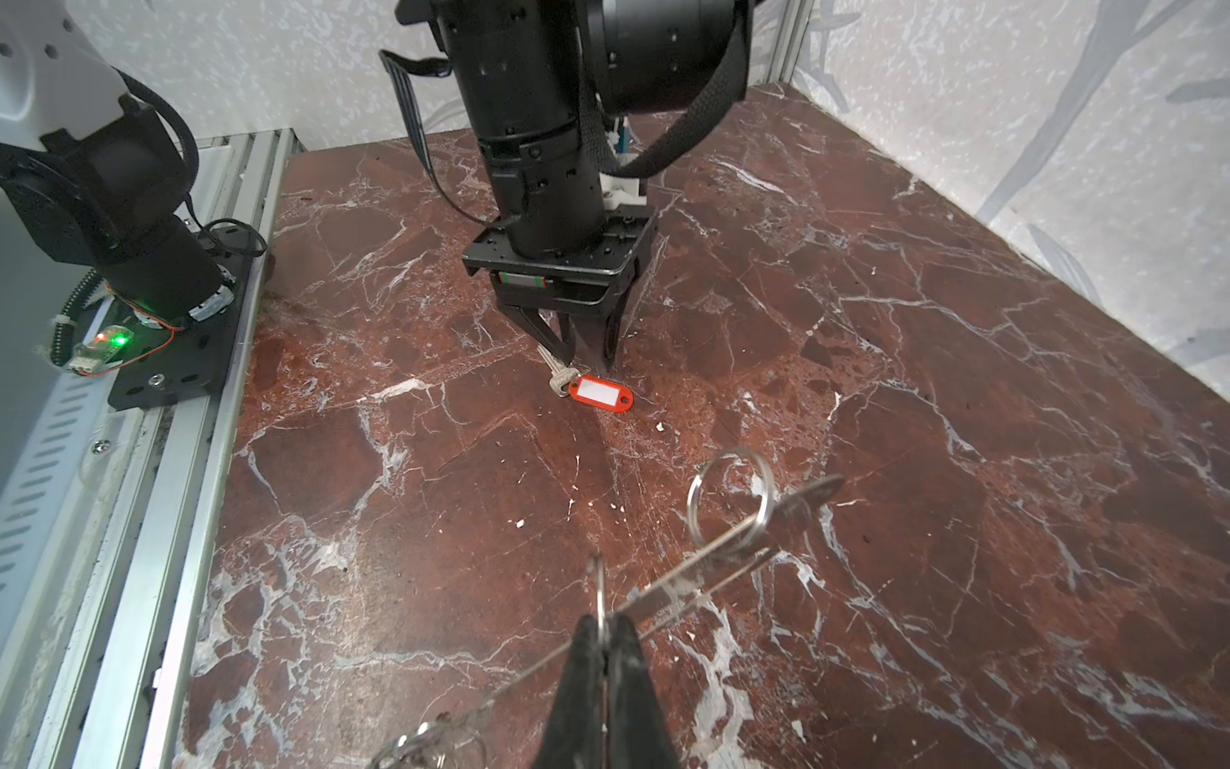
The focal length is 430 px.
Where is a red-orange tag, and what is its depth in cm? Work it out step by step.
Position in the image: (591, 391)
Edge pixels: (570, 384), (632, 403)
Span in the image = sqrt((632 - 570)^2 + (403 - 384)^2) = 65 px
Real span: about 4.8 cm
Depth = focal length * real span / span in the image = 430 * 4.8 / 65 = 31.8 cm
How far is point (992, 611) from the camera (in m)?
0.243
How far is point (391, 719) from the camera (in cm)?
21.4
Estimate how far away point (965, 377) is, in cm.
33.8
